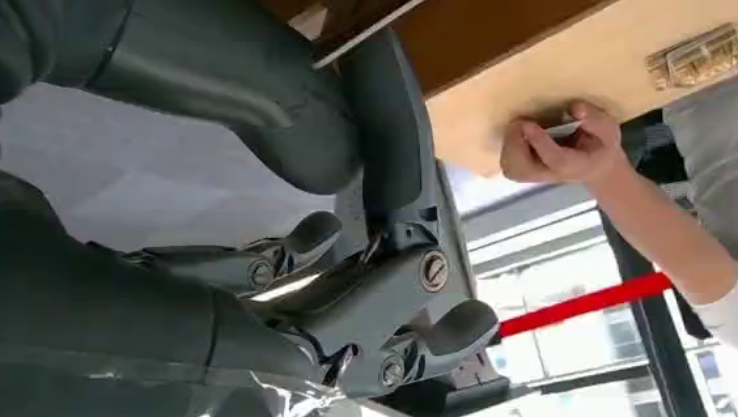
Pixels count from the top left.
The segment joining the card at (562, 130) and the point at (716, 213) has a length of 19.9 inches.
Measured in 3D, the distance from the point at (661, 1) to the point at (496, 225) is 127.4 inches.
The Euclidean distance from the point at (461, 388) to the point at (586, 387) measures 103.2 inches.
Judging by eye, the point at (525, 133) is 20.2 inches from the camera.
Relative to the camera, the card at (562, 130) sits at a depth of 21.2 inches.
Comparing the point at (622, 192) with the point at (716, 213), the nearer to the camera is the point at (622, 192).
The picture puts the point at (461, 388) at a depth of 47.9 inches.
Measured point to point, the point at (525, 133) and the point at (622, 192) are 6.6 inches apart.
